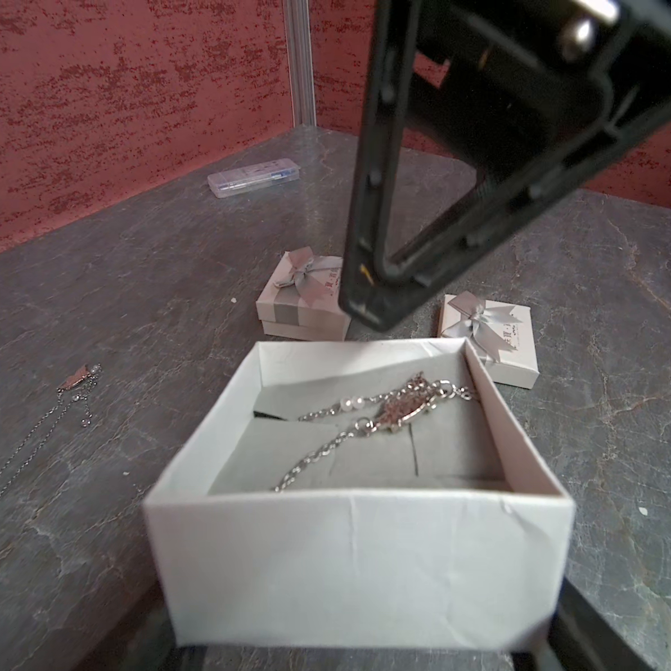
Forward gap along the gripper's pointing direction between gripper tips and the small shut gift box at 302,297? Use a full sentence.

Along the gripper's pointing direction, the small shut gift box at 302,297 lies ahead of the fingertips by 9in.

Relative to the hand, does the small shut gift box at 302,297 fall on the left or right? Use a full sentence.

Relative to the gripper, the small shut gift box at 302,297 is on the left.

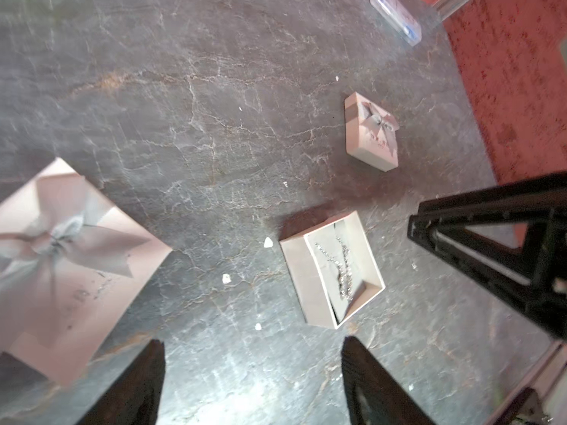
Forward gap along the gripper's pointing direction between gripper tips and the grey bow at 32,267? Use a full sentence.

Along the gripper's pointing direction, the grey bow at 32,267 lies ahead of the fingertips by 1in.

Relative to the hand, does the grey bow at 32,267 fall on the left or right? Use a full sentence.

Relative to the gripper, the grey bow at 32,267 is on the left.

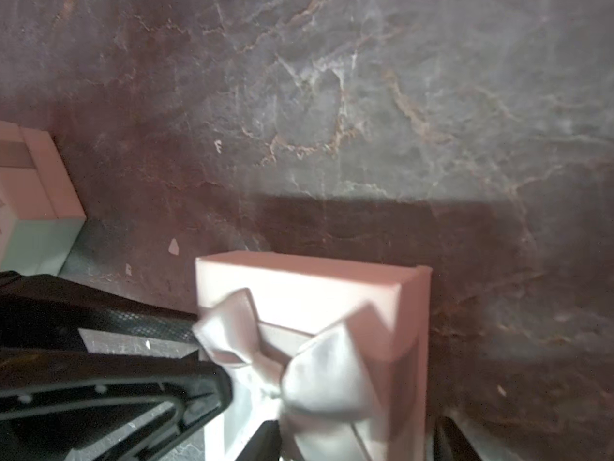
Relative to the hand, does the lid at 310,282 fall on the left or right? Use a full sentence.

Relative to the gripper, the lid at 310,282 is on the left.

